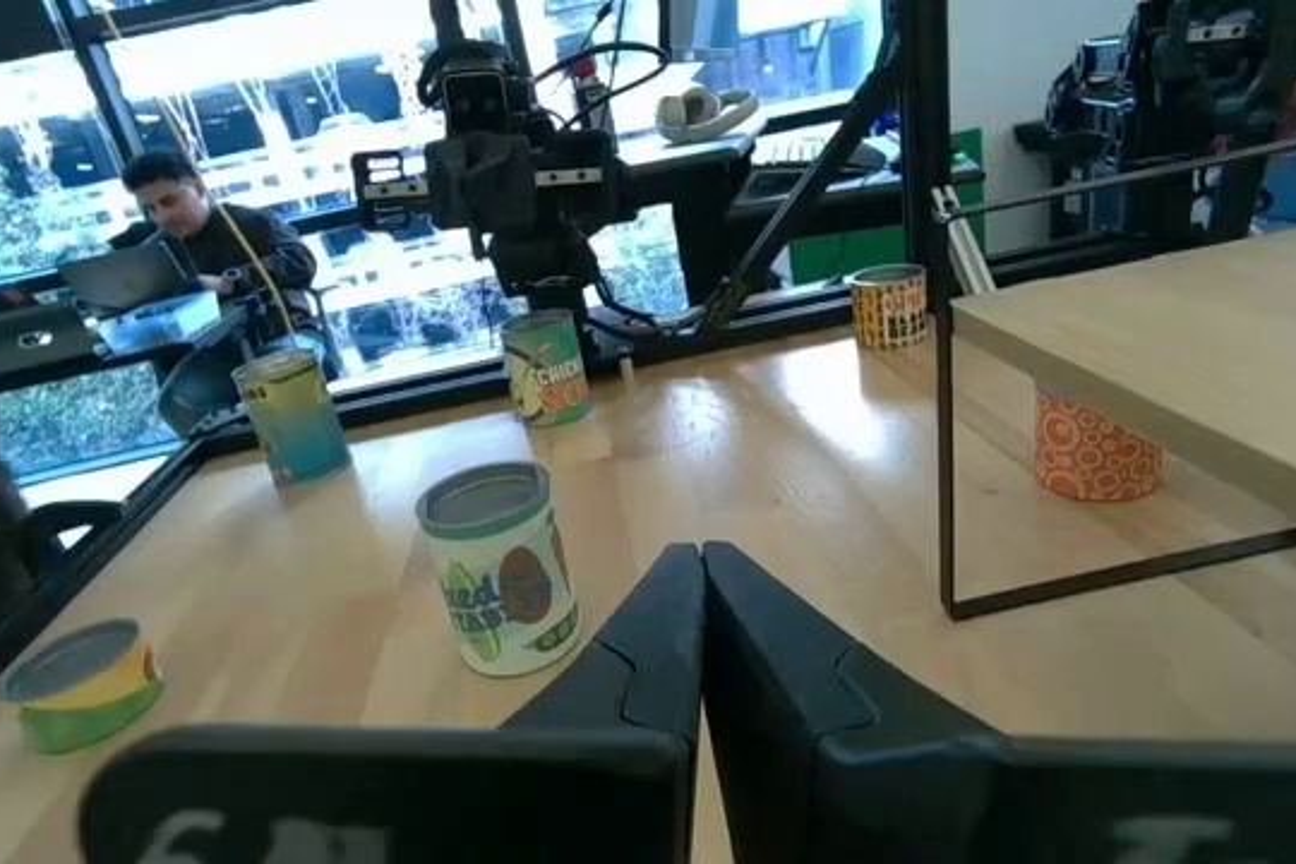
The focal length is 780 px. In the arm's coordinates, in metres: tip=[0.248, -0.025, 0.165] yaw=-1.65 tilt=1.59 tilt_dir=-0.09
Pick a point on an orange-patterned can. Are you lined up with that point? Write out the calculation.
Orange-patterned can: at (1090, 450)
Spot straight below the gripper: below the picture
Gap right in the picture ≈ 0.220 m
Gap up in the picture ≈ 0.285 m
Picture right, in the arm's axes = (cos(yaw), sin(yaw)) = (cos(-1.65), sin(-1.65)) = (-0.079, -0.997)
Picture up, in the arm's axes = (-sin(yaw), cos(yaw)) = (0.997, -0.079)
Move = gap right × picture right + gap up × picture up = 0.220 × (-0.079, -0.997) + 0.285 × (0.997, -0.079) = (0.267, -0.242) m
New position = tip + move = (0.248, -0.025) + (0.267, -0.242) = (0.515, -0.267) m
Length of the move = √(0.267² + (-0.242)²) = 0.360 m
Lined up (within 0.02 m)? 0.360 ≥ 0.02, so no
